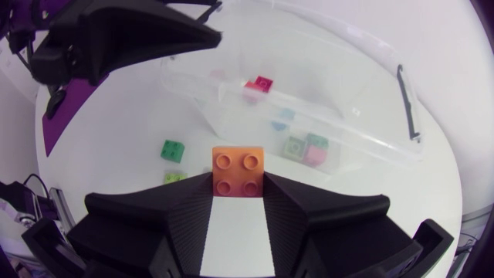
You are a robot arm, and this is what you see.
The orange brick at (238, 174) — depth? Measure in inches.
About 4.0 inches.

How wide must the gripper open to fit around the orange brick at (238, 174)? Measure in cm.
About 3.0 centimetres.

